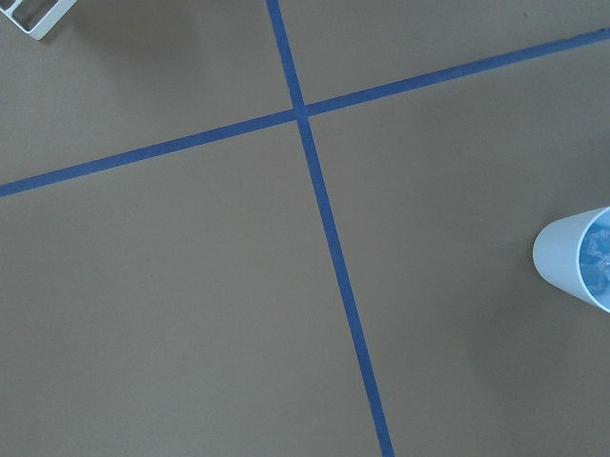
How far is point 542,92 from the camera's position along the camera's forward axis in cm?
37.3

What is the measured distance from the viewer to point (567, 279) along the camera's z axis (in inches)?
12.43

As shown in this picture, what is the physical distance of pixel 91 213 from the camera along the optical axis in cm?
38.1

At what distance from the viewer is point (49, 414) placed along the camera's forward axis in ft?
1.248

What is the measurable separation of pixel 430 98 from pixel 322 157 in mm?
104

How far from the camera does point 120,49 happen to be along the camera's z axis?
38.1cm

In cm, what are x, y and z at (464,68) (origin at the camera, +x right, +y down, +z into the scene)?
(13.4, -13.8, 37.4)

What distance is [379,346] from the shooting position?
1.230 feet

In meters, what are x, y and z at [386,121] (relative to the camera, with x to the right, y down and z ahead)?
(0.069, -0.093, 0.376)

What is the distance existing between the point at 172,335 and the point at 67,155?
0.590 ft

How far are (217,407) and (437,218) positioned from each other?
0.807ft

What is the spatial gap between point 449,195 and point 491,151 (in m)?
0.051

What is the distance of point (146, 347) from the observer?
379 millimetres

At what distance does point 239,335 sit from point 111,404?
0.412 ft

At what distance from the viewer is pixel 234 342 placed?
0.377 metres

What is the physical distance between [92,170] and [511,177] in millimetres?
356

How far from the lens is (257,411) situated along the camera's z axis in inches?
14.83

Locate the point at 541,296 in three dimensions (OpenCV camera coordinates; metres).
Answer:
(0.199, 0.055, 0.373)
